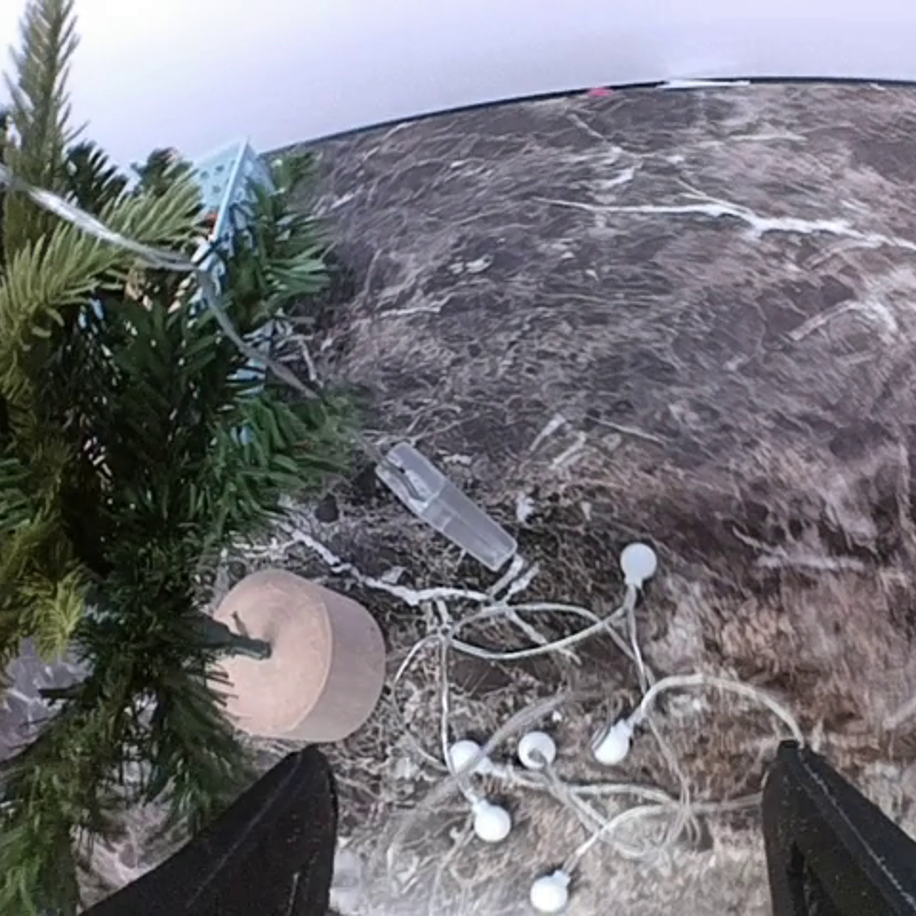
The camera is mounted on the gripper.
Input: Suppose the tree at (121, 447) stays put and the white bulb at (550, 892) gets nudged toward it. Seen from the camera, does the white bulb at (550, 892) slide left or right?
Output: left
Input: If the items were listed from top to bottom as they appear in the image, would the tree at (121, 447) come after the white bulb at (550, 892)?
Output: no
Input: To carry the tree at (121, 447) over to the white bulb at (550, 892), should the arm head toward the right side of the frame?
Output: yes
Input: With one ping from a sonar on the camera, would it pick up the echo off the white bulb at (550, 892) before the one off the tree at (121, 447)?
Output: no
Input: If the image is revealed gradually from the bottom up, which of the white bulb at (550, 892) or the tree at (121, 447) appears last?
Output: the tree
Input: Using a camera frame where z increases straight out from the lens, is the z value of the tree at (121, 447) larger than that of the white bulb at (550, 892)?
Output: no
